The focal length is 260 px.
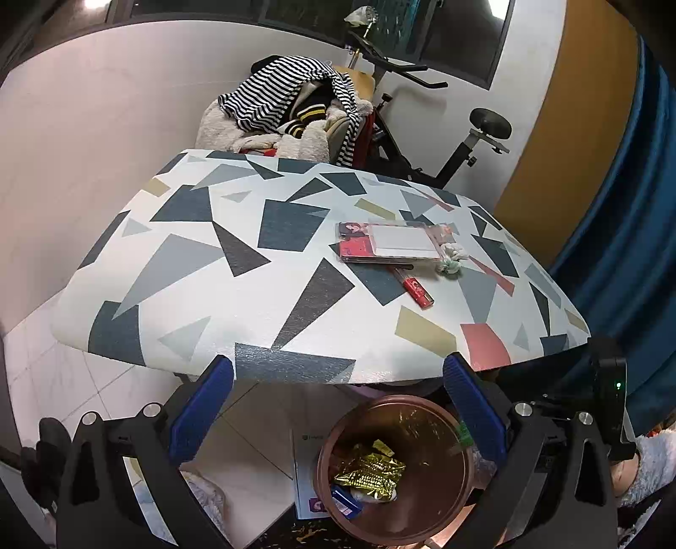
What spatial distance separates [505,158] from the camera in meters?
1.047

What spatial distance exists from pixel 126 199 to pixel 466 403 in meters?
1.224

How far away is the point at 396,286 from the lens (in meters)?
0.349

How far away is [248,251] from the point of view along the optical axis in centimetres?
33.4

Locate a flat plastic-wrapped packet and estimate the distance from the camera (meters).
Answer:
(393, 245), 0.378 meters

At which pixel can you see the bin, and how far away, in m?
(334, 431), 0.332 m

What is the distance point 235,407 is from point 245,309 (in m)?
0.504

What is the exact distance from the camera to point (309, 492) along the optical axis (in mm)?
448

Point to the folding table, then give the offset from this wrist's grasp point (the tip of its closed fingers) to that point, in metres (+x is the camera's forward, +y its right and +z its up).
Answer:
(190, 296), offset (0.130, -0.163, 0.017)

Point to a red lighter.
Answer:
[416, 292]

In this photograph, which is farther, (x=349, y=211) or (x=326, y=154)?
(x=326, y=154)

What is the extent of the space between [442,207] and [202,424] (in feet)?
2.247

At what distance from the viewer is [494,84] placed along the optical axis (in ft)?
2.859

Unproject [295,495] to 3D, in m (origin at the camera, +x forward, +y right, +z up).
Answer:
(0.444, -0.092, -0.495)

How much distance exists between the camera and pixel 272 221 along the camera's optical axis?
0.398m

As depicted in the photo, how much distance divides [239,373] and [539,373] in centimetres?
77.7

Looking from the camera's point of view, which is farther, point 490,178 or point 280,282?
point 490,178

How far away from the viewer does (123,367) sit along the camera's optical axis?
0.574m

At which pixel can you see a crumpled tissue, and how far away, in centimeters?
(452,258), 38.2 centimeters

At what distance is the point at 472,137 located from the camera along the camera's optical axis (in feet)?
2.989

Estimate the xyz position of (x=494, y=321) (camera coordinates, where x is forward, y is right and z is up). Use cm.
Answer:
(34.2, 24.2, -6.2)

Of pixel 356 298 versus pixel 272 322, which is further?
pixel 356 298

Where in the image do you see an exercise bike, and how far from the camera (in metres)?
(465, 144), 0.945 metres
